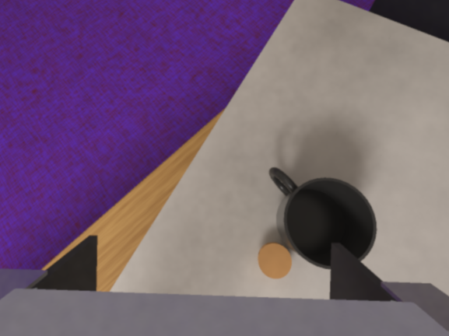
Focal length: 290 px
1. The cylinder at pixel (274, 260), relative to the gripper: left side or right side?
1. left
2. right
2
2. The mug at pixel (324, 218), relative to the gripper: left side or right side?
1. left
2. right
2
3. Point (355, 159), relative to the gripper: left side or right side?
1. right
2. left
1
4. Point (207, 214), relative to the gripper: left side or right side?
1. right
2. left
2
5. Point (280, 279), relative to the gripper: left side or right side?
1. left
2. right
2
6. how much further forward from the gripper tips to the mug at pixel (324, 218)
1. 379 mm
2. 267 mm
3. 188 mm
2
